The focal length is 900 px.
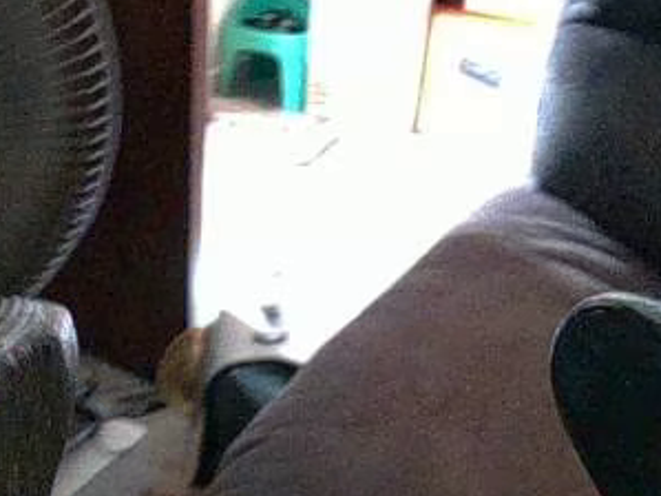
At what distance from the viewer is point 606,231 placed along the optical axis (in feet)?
2.935

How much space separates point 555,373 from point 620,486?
0.018 m

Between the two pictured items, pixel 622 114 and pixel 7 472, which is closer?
pixel 7 472

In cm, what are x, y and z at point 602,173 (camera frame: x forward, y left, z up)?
(89.7, -26.2, 7.2)

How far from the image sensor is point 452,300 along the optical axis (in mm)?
694

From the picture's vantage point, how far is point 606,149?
0.894m

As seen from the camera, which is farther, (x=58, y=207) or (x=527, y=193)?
(x=527, y=193)

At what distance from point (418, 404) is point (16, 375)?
488 mm

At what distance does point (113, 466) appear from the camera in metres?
0.819

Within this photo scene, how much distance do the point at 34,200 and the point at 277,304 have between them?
0.748m

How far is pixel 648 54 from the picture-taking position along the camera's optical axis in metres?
0.898

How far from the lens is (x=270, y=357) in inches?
47.24

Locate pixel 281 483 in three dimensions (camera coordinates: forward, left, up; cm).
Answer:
(49.9, 2.8, -13.1)

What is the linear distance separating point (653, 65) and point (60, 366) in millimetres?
887

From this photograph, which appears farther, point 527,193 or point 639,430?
point 527,193

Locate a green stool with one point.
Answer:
(270, 34)

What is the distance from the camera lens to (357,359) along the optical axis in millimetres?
599

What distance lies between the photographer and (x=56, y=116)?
54.1cm
